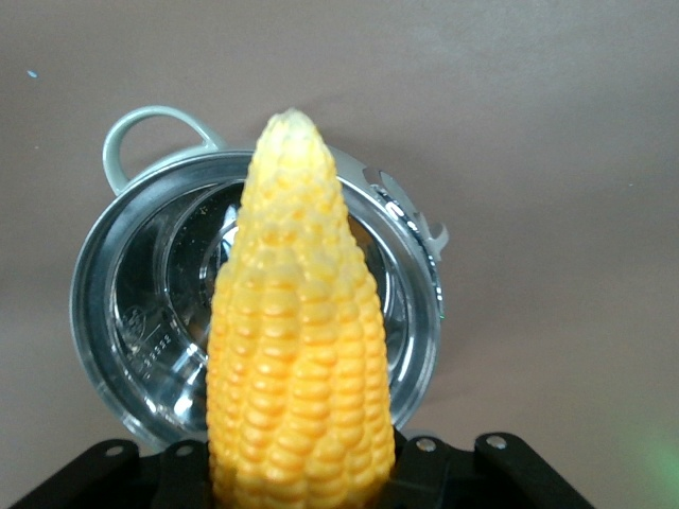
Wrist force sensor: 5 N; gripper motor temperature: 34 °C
depth from camera for the corn at (296, 350)
(Unit: millimetres)

Seen from the camera, the corn at (296, 350) lies at a depth of 90 millimeters.

Identify whichever of the spot at pixel (128, 255) and the pot at (150, 318) lies farther from the camera.

Between the spot at pixel (128, 255) and the pot at (150, 318), the more distant from the lens is the pot at (150, 318).

How much deeper does the spot at pixel (502, 151) sit in the image than the spot at pixel (171, 493) in millimetres?

How much farther the spot at pixel (502, 151) is than the spot at pixel (171, 493) from the camera: 258 millimeters.

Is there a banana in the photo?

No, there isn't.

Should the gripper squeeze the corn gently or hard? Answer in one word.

Gently

Check which of the spot at pixel (410, 338) and the spot at pixel (407, 90) is farther from the camera.

Out of the spot at pixel (410, 338) and the spot at pixel (407, 90), the one further from the camera is the spot at pixel (407, 90).

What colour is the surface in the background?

Greyish brown

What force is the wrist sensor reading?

The wrist force sensor is reading 5 N.

